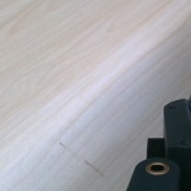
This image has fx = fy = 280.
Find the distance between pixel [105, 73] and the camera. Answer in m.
The depth is 0.279 m.
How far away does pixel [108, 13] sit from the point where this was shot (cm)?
Approximately 32.8 cm.
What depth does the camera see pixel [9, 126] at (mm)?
About 251 mm from the camera.
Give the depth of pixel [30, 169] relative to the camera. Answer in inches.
9.0 in.
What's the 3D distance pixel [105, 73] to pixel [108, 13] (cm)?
Best guess: 8.7 cm.
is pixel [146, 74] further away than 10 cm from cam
Yes
